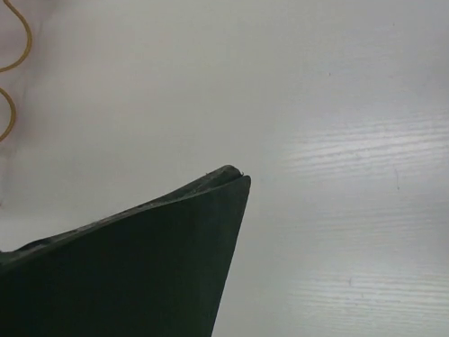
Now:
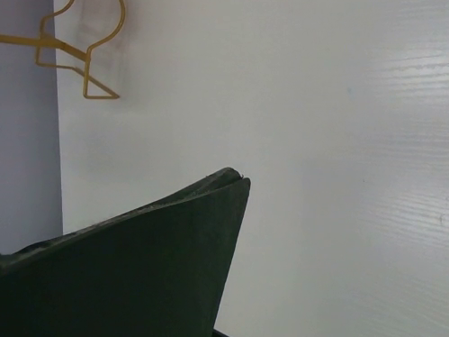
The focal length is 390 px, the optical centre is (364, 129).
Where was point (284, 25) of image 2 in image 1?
[198, 126]
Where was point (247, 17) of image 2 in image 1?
[161, 120]
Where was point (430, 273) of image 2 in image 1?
[346, 333]
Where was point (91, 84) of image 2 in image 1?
out of view
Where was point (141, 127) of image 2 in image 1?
[29, 237]
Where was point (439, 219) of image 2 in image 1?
[349, 282]
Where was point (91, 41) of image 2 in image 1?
out of view
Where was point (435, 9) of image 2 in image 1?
[329, 111]
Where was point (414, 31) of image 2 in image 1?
[314, 128]
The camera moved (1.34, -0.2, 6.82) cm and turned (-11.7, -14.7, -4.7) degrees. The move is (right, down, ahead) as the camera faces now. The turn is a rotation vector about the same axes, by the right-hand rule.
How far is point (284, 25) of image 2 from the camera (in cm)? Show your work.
Same point in image 1: (198, 126)
Lens distortion: small
With the camera's turn undone = (198, 126) rotated by (11.7, 14.7, 4.7) degrees = (308, 39)
Disparity in x = 308 - 284 = 24 px
Pixels from centre = 308 - 364 = -56 px
Depth = (focal length * move right - pixels from centre * move ahead) / disparity = (390 * 1.34 - (-56) * 6.82) / 24 = (522.6 - (-381.92)) / 24 = 904.52 / 24 = 37.7 cm
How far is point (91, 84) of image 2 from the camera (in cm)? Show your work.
Same point in image 1: out of view, so can't triangulate
Depth ≈ 60.2 cm
